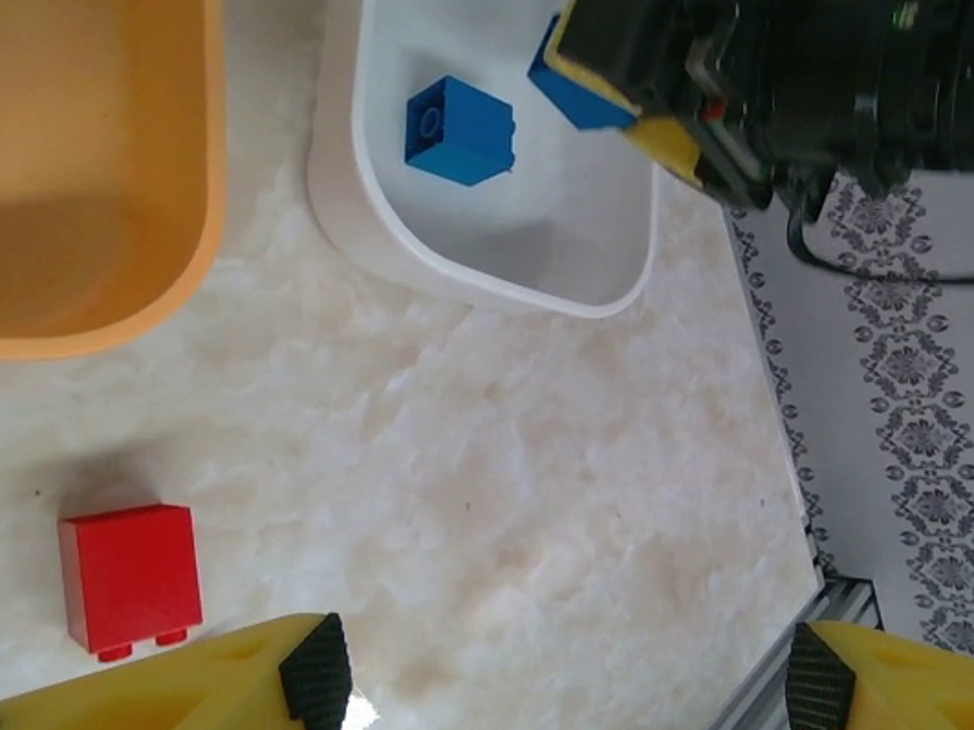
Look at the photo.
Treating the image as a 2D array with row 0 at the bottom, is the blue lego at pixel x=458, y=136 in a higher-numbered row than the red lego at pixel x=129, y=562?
Yes.
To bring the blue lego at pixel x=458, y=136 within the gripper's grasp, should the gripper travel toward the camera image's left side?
Yes.
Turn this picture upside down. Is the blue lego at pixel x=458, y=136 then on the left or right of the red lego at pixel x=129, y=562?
Left.
